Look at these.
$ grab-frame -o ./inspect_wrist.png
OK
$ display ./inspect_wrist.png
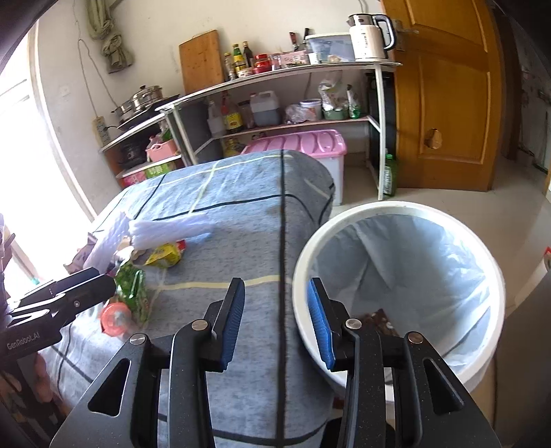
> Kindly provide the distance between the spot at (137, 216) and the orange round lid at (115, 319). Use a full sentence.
Between the spot at (137, 216) and the orange round lid at (115, 319), the distance is 0.300 m.
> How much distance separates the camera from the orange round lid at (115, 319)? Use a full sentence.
The distance between the lens and the orange round lid at (115, 319) is 0.165 m.
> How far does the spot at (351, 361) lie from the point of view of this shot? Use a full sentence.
The distance from the camera to the spot at (351, 361) comes out to 0.063 m.
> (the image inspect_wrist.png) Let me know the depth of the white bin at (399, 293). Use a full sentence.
Along the camera's viewing axis, the white bin at (399, 293) is 0.285 m out.
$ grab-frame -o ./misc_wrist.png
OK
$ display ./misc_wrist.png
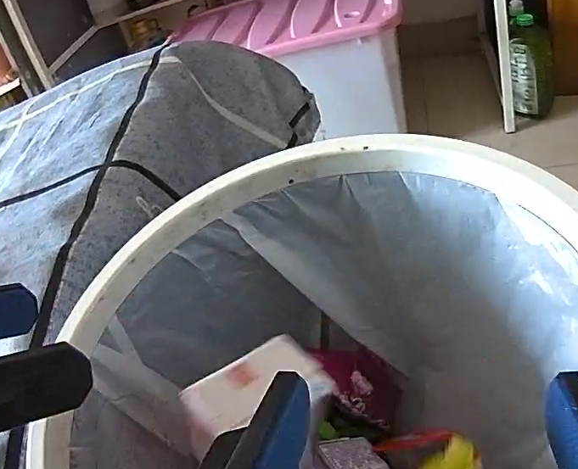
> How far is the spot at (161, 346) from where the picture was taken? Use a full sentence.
In camera coordinates, the spot at (161, 346) has a depth of 0.258 m.
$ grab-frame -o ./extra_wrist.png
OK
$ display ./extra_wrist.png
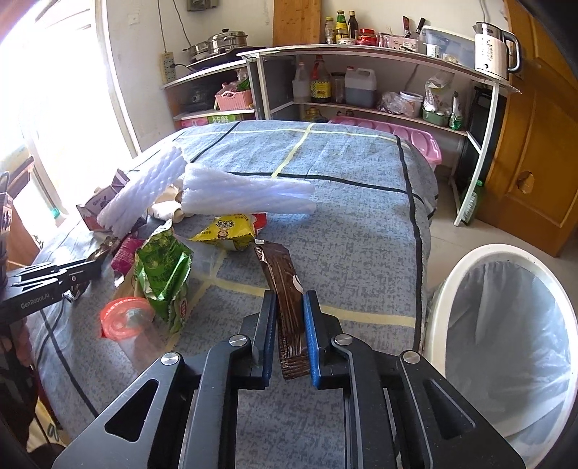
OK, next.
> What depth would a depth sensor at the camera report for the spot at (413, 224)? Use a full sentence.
From the viewpoint of this photo, the spot at (413, 224) is 0.183 m away.
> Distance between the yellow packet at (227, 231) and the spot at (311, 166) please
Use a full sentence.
A straight line from the yellow packet at (227, 231) to the spot at (311, 166) would be 0.154 m long.
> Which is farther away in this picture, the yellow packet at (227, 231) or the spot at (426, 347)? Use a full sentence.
Of the yellow packet at (227, 231) and the spot at (426, 347), the one sitting further away is the yellow packet at (227, 231).
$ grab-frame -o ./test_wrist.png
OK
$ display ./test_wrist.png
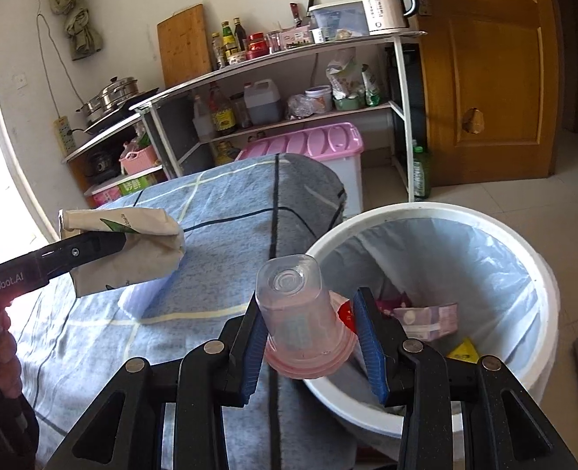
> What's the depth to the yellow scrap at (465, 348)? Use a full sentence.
The yellow scrap at (465, 348) has a depth from the camera of 0.238 m.
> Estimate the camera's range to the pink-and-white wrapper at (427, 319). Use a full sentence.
The distance from the camera to the pink-and-white wrapper at (427, 319) is 0.241 m.
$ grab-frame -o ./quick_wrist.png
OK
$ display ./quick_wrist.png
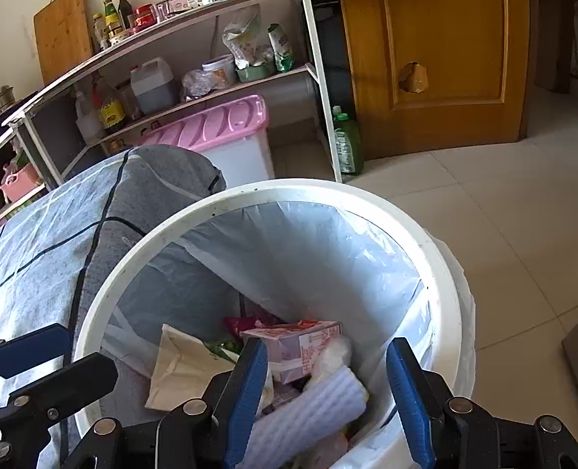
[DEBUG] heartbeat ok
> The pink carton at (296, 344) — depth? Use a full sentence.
The pink carton at (296, 344) has a depth from the camera of 0.225 m.
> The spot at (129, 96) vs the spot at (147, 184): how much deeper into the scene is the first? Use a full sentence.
The offset in depth of the spot at (129, 96) relative to the spot at (147, 184) is 0.702 m.
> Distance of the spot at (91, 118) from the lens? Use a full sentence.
From the lens, the spot at (91, 118) is about 1.052 m away.
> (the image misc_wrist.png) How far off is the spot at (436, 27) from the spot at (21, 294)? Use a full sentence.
As the crow flies, the spot at (21, 294) to the spot at (436, 27) is 1.322 m.
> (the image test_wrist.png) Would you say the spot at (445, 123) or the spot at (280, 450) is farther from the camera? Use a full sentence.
As for the spot at (445, 123) and the spot at (280, 450), the farther away is the spot at (445, 123).
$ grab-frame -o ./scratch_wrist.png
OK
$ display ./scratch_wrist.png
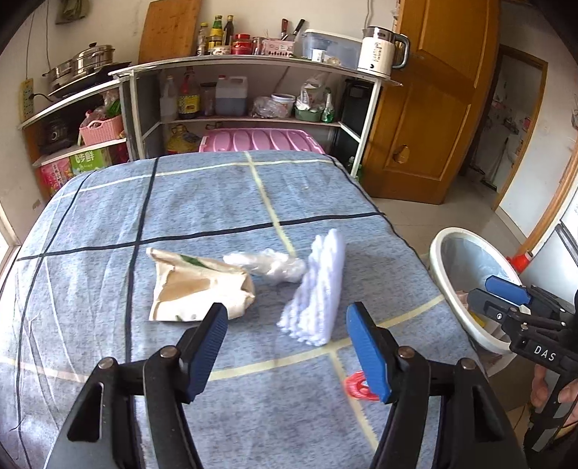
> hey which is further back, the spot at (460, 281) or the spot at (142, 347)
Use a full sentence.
Measured from the camera, the farther of the spot at (460, 281) and the spot at (142, 347) is the spot at (460, 281).
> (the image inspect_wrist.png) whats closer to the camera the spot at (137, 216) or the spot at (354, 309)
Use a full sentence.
Of the spot at (137, 216) and the spot at (354, 309), the shallower in depth is the spot at (354, 309).
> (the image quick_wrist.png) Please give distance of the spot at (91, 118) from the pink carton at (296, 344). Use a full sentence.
The segment joining the spot at (91, 118) and the pink carton at (296, 344) has a length of 1.305 m.
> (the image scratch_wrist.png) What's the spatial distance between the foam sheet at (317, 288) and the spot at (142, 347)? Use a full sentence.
The 3D distance between the foam sheet at (317, 288) and the spot at (142, 347) comes to 0.153 m.
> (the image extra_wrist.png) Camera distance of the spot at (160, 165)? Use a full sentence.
The spot at (160, 165) has a depth from the camera of 0.170 m.
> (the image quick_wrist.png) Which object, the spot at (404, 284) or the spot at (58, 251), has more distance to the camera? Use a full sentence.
For the spot at (404, 284) versus the spot at (58, 251), the deeper object is the spot at (58, 251).
